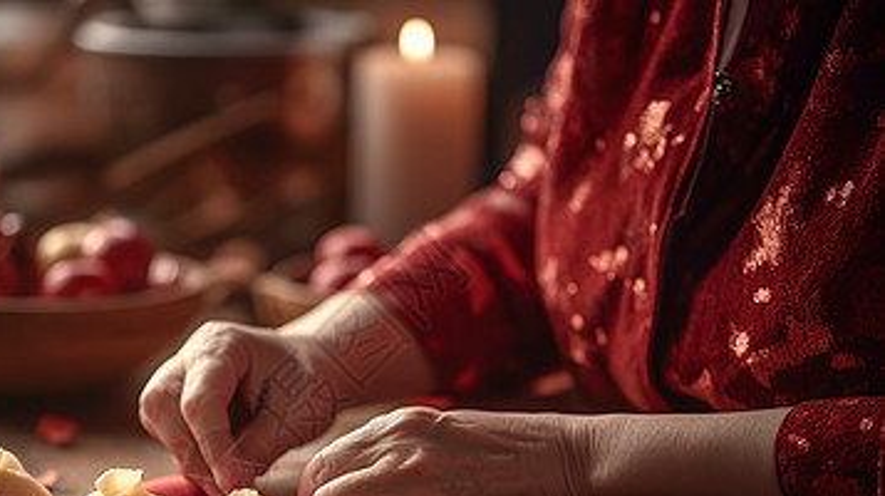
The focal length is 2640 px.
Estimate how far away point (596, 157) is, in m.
1.484
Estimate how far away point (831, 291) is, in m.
1.317
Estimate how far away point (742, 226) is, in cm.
137.7
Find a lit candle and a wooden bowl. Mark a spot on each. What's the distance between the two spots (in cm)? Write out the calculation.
Lit candle: at (415, 130), depth ≈ 189.3 cm
Wooden bowl: at (21, 328), depth ≈ 159.3 cm
Difference in the image plane ≈ 28.9 cm
Depth difference = 189.3 − 159.3 = 30.0 cm
Distance = √(difference in the image plane² + depth difference²) = √(28.9² + 30.0²) = 41.7 cm
